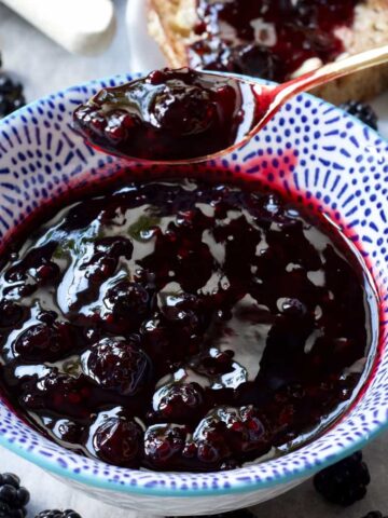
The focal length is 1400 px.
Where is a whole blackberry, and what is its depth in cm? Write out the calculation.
Position in the image: (344, 480)
Opposite edges: (320, 493), (366, 468)
Apparent size = √((366 − 320)² + (493 − 468)²) = 52 px
True size ≈ 2.1 cm
Depth = focal length × true size / apparent size = 1400 × 2.1 / 52 = 56.5 cm
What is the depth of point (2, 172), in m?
0.56
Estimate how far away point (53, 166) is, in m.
0.58
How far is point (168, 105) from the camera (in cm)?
54.0
